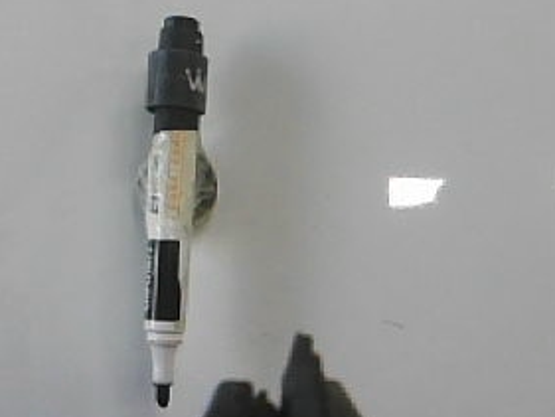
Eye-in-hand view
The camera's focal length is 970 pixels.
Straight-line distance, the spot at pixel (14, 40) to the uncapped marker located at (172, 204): 9.8 cm.
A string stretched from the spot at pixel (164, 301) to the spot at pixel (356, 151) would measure 9.2 cm.
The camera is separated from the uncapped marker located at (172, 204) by 34.0 cm.
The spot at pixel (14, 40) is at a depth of 37.7 cm.
